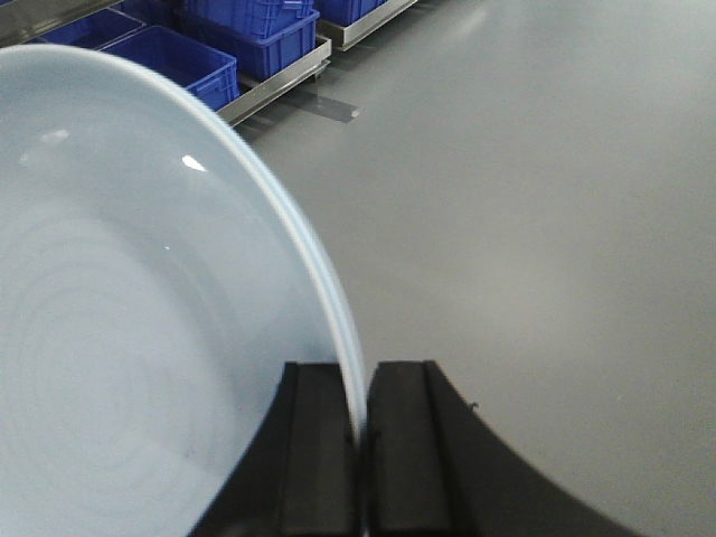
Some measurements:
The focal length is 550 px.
How far does the camera sit from the pale plate at (135,337)? Measure in inches. Format: JSON Answer: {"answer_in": 5.6}
distance camera the spot at pixel (153,235)
Measure in inches. Format: JSON Answer: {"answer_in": 5.4}
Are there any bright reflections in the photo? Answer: Yes, there are small bright glints on the pale dish and a soft sheen on the grey surface.
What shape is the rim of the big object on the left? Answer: Its visible rim is curved, like part of a circle or oval.
Judge whether the spot at pixel (497,256) lies more than 100 inches away from the camera. Format: JSON Answer: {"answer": false}
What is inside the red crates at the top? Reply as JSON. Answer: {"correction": "The crates at the top are blue, not red.", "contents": "The one whose inside is easiest to see looks empty."}
